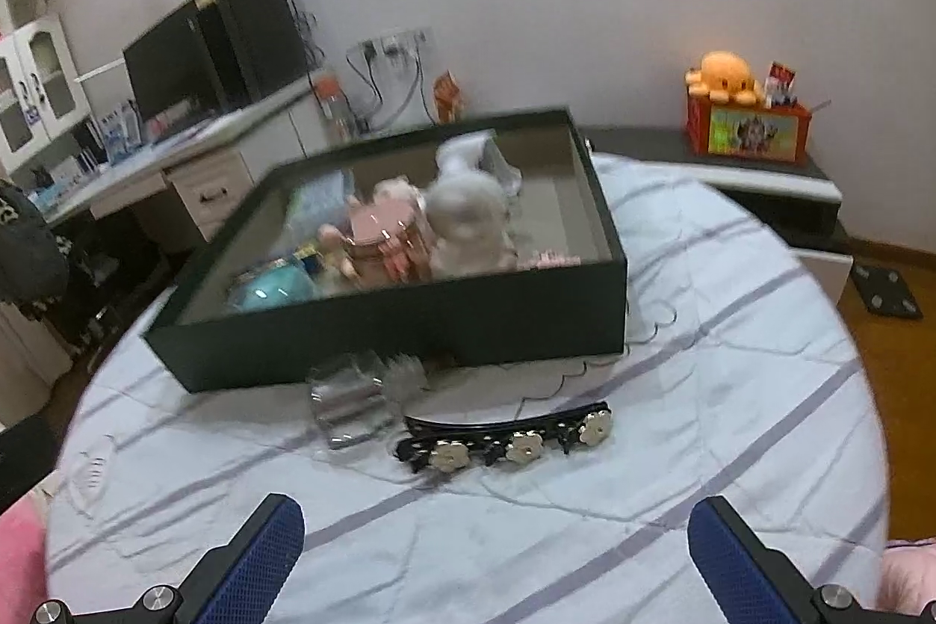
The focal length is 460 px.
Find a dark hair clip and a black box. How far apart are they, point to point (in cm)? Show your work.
Dark hair clip: at (441, 446), depth ≈ 18.7 cm
Black box: at (565, 312), depth ≈ 20.0 cm
Gap in the image plane ≈ 7.8 cm
Depth gap = 20.0 - 18.7 = 1.3 cm
Total distance = sqrt(gap in the image plane^2 + depth gap^2) = sqrt(7.8^2 + 1.3^2) = 7.9 cm
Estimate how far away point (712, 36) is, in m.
0.93
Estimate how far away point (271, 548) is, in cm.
8.8
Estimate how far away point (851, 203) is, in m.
1.14
